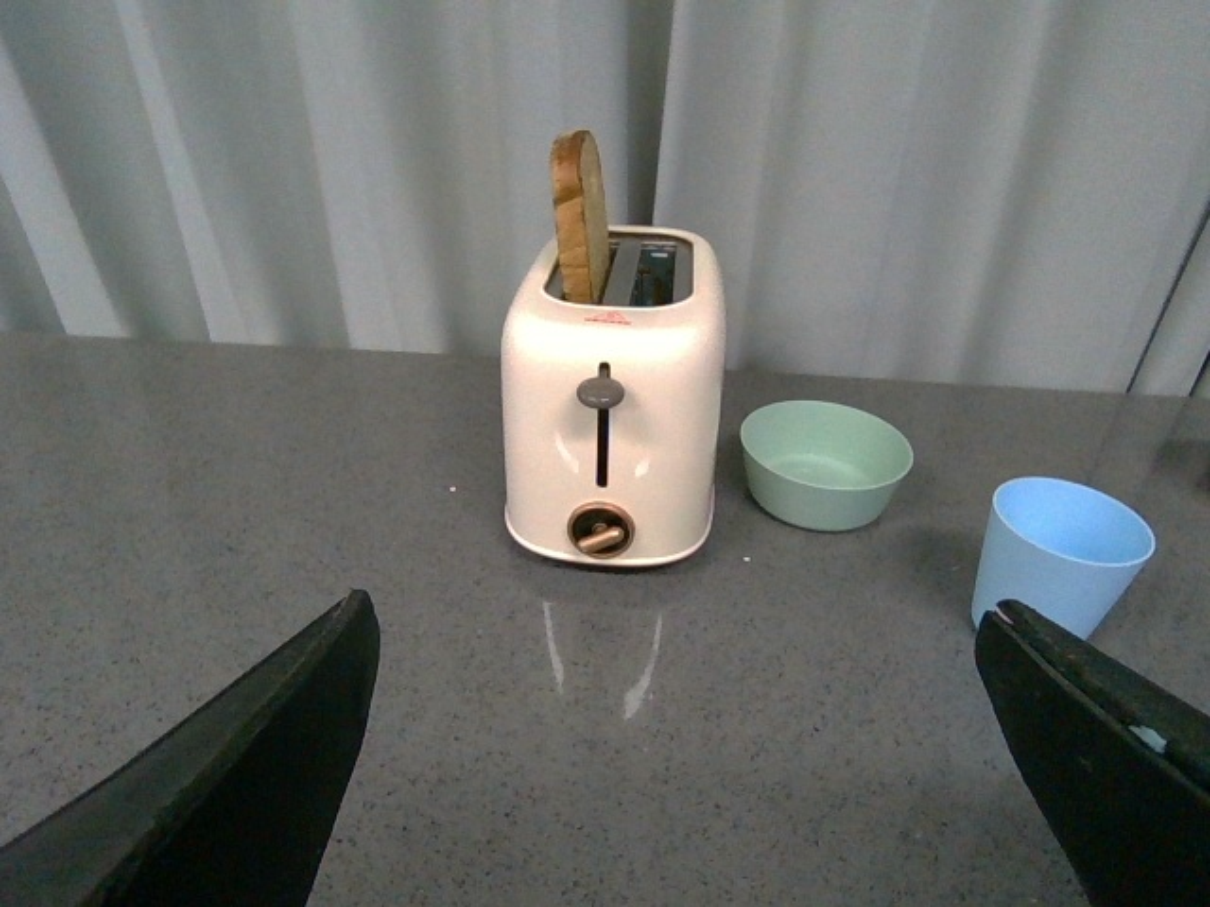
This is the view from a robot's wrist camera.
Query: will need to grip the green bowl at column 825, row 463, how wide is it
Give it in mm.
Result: 113 mm
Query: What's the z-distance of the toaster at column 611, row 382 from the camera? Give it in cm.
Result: Estimated at 38.3 cm.
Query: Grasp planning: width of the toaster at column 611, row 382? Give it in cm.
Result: That'd be about 12.1 cm.
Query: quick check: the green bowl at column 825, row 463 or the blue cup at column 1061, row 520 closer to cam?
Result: Should be the blue cup.
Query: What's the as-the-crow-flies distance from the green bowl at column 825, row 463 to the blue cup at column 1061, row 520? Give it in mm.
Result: I get 177 mm.
